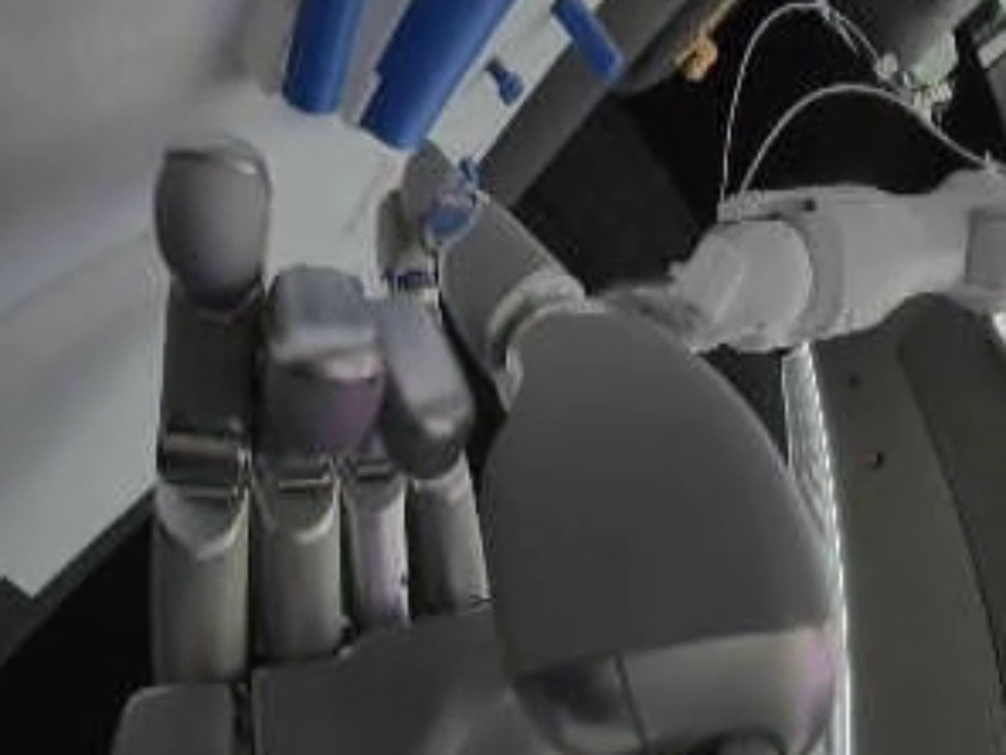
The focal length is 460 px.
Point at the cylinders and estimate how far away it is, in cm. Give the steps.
Location: (443, 28)
Opposite edges: (406, 12), (481, 59)
Apparent size = √((481 − 406)² + (59 − 12)²) = 89 px
Actual size ≈ 2.5 cm
Depth = focal length × actual size ÷ apparent size = 460 × 2.5 ÷ 89 = 12.9 cm
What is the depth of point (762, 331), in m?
0.333
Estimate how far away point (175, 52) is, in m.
0.084
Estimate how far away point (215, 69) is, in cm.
9.9
